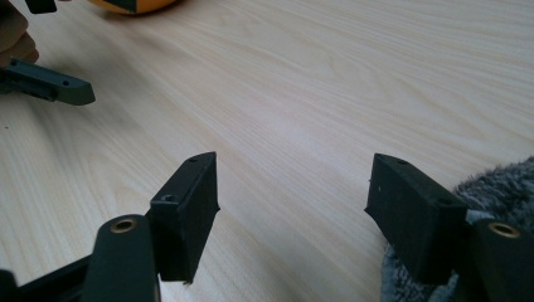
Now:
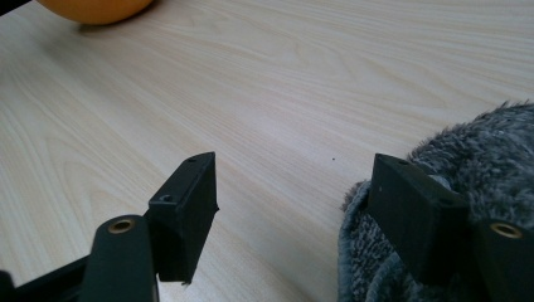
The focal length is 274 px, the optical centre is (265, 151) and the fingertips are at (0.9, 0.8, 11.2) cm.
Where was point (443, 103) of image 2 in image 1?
[482, 135]
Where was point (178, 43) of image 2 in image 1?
[208, 42]
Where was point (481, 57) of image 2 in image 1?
[520, 91]
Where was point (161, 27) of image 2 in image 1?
[191, 24]
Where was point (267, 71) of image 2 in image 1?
[301, 81]
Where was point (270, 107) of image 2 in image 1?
[303, 119]
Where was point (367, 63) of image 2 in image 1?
[403, 85]
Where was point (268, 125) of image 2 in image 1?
[301, 137]
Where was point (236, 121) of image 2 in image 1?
[267, 129]
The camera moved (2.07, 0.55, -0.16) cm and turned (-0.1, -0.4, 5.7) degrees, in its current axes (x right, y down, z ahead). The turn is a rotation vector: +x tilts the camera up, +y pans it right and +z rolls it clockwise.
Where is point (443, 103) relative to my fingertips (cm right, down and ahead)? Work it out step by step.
Match in image 1: (482, 135)
Lens distortion: small
With the camera's turn undone = (482, 135) rotated by (0.1, 0.4, -5.7) degrees = (482, 113)
Parallax in x = 482 - 443 = 39 px
Pixels from centre = 482 - 265 = 217 px
Depth = (focal length * move right - pixels from centre * move ahead) / parallax = (274 * 2.07 - 217 * (-0.16)) / 39 = (567.18 - (-34.72)) / 39 = 601.9 / 39 = 15.4 cm
Right of the camera = (x - centre x) * depth / focal length = (443 - 265) * 15.4 / 274 = 10.0 cm
Down from the camera = (y - centre y) * depth / focal length = (103 - 151) * 15.4 / 274 = -2.7 cm
From the fingertips = (right, down, depth) - fingertips = (10.0, -2.7, 15.4) - (0.9, 0.8, 11.2) = (9.1, -3.5, 4.2) cm
Between the fingers? no
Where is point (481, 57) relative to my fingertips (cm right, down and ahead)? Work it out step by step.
Match in image 1: (520, 91)
Lens distortion: small
With the camera's turn undone = (520, 91) rotated by (0.1, 0.4, -5.7) degrees = (516, 65)
Parallax in x = 516 - 481 = 35 px
Pixels from centre = 516 - 265 = 251 px
Depth = (focal length * move right - pixels from centre * move ahead) / parallax = (274 * 2.07 - 251 * (-0.16)) / 35 = (567.18 - (-40.16)) / 35 = 607.34 / 35 = 17.4 cm
Right of the camera: about 13.9 cm
Down from the camera: about -6.0 cm
From the fingertips = (right, down, depth) - fingertips = (13.9, -6.0, 17.4) - (0.9, 0.8, 11.2) = (13.0, -6.8, 6.2) cm
Between the fingers? no
